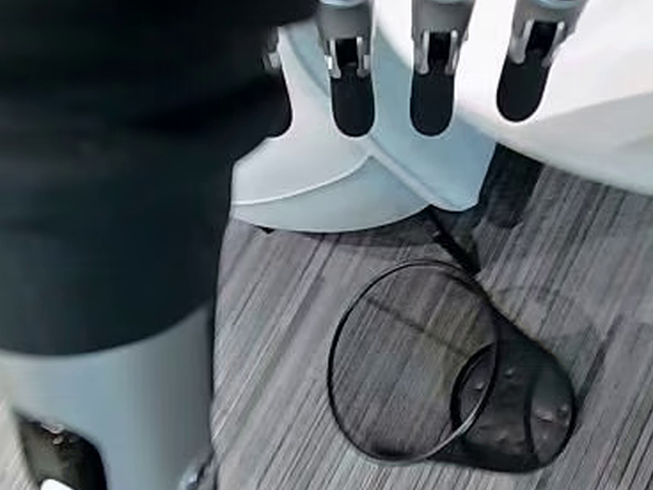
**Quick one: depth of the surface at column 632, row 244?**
Depth: 70.6 centimetres.

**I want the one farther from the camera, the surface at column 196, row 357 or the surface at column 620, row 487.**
The surface at column 620, row 487 is more distant.

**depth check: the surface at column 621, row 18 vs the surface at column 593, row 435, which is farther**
I'd go with the surface at column 593, row 435.

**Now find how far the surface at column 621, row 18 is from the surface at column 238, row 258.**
I'd say 107.3 centimetres.

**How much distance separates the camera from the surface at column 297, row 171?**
Close to 65.2 centimetres.

